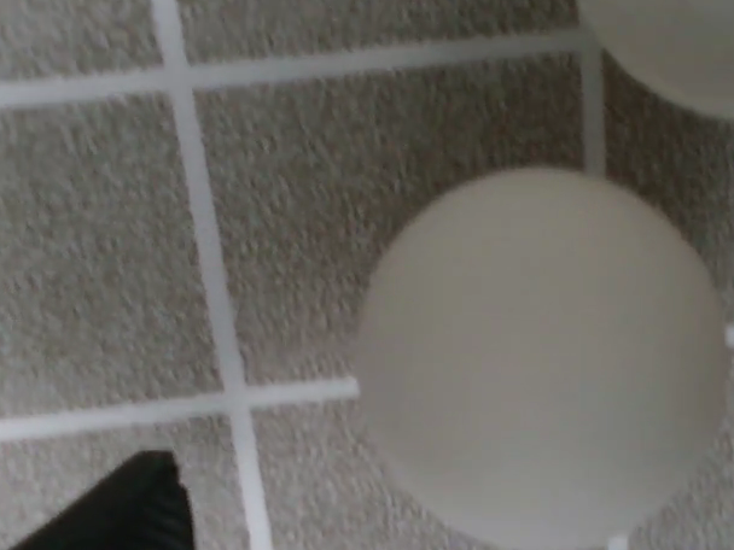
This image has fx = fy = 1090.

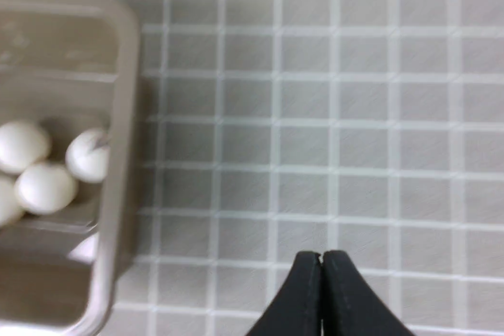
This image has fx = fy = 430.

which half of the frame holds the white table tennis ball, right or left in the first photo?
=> Right
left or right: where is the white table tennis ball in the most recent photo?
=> Left
